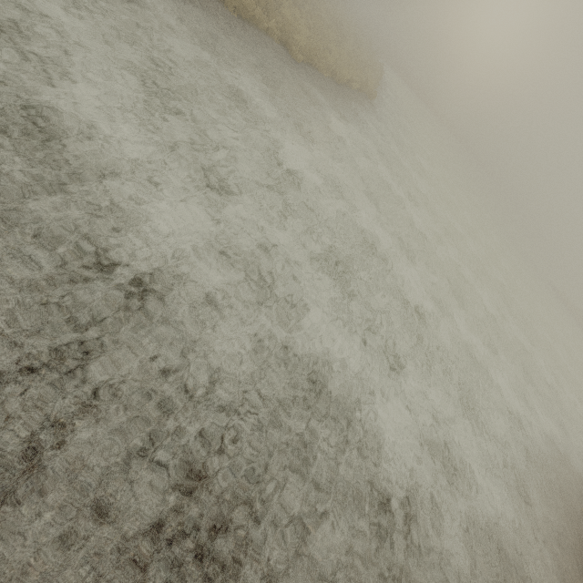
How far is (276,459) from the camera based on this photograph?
3.67 metres

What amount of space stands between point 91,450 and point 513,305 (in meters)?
21.1

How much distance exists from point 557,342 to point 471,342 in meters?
17.8

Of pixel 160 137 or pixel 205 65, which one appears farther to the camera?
pixel 205 65

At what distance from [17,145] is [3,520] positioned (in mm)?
3850

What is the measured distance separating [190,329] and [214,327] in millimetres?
336

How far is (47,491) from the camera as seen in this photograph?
235 cm

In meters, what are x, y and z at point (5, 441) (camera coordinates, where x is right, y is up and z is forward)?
(-2.29, -1.20, 2.33)

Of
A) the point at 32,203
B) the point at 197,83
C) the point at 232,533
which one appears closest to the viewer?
the point at 232,533

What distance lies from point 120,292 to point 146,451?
69.0 inches

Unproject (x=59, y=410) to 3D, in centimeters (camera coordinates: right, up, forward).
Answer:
(-208, -107, 262)

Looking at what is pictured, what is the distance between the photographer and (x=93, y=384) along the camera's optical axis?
2855mm

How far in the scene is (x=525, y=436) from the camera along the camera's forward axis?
898 centimetres

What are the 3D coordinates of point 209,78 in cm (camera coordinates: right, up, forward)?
(-196, 511, 701)

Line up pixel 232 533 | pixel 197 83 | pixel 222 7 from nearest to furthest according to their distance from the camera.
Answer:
pixel 232 533, pixel 197 83, pixel 222 7

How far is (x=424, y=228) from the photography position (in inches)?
516

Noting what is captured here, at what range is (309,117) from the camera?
397 inches

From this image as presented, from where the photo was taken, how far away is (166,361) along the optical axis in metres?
3.39

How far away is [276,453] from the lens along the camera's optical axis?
12.2 feet

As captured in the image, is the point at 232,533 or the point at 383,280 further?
the point at 383,280

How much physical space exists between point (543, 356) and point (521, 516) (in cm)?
1277

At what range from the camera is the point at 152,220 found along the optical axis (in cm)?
417

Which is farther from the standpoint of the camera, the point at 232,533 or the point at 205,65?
the point at 205,65
